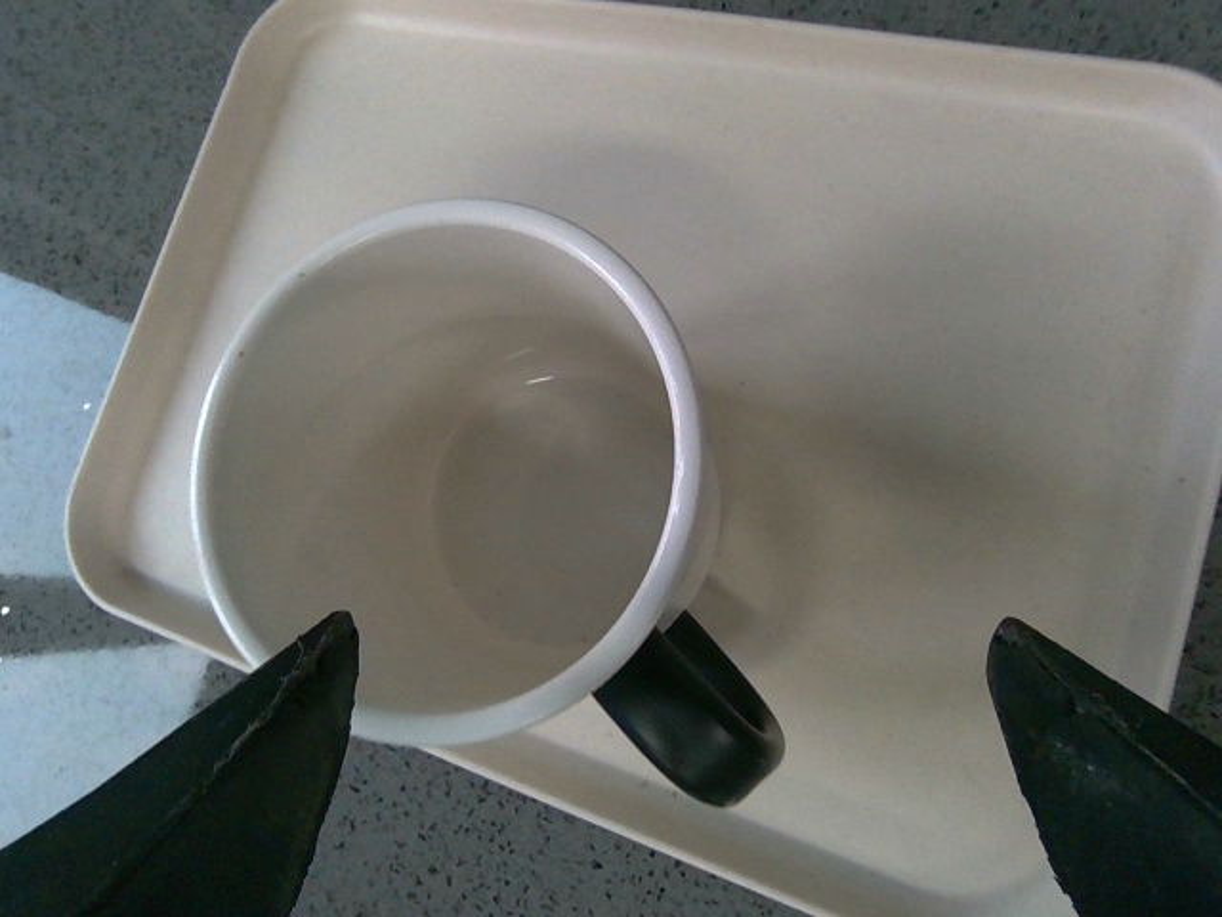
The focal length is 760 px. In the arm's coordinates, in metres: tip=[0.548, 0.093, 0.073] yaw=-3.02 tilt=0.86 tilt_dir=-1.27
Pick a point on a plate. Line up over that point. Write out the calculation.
Plate: pixel (917, 289)
Going straight down, the gripper lands at: (691, 654)
Gap right in the image ~ 0.057 m
Gap up in the image ~ 0.100 m
Image right, in the arm's axes = (cos(yaw), sin(yaw)) = (cos(-3.02), sin(-3.02)) = (-0.993, -0.121)
Image up, in the arm's axes = (-sin(yaw), cos(yaw)) = (0.121, -0.993)
Move = gap right * image right + gap up * image up = 0.057 * (-0.993, -0.121) + 0.100 * (0.121, -0.993) = (-0.045, -0.106) m
Target = tip + move = (0.548, 0.093) + (-0.045, -0.106) = (0.503, -0.013) m
Distance to move = sqrt((-0.045)**2 + (-0.106)**2) = 0.115 m
Lined up before the move (within 0.02 m)? 0.115 >= 0.02, so no
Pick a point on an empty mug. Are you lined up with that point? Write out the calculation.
Empty mug: pixel (447, 469)
Going straight down, the gripper lands at: (691, 654)
Gap right in the image ~ -0.076 m
Gap up in the image ~ 0.058 m
Image right, in the arm's axes = (cos(yaw), sin(yaw)) = (cos(-3.02), sin(-3.02)) = (-0.993, -0.121)
Image up, in the arm's axes = (-sin(yaw), cos(yaw)) = (0.121, -0.993)
Move = gap right * image right + gap up * image up = -0.076 * (-0.993, -0.121) + 0.058 * (0.121, -0.993) = (0.082, -0.048) m
Target = tip + move = (0.548, 0.093) + (0.082, -0.048) = (0.630, 0.045) m
Distance to move = sqrt(0.082**2 + (-0.048)**2) = 0.095 m
Lined up (within 0.02 m)? 0.095 >= 0.02, so no
